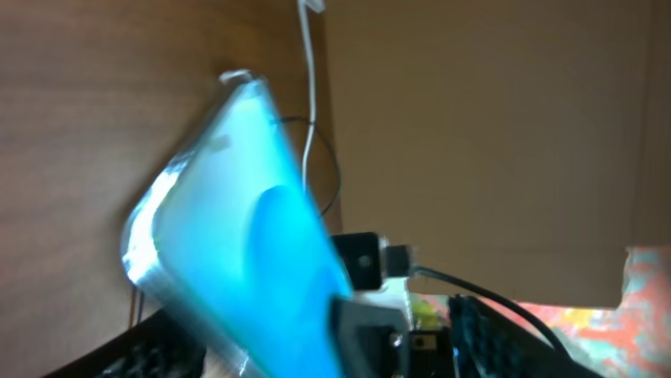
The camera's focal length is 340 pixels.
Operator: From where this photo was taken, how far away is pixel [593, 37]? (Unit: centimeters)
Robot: 67.0 cm
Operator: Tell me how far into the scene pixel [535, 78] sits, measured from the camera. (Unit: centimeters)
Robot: 71.4 cm
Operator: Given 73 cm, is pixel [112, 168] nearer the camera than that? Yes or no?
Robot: yes
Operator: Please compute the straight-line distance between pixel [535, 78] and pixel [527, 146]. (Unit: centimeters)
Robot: 14.4 cm
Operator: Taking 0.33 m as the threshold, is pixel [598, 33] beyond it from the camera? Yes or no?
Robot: yes
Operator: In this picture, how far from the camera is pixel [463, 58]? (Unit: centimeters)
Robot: 74.7 cm
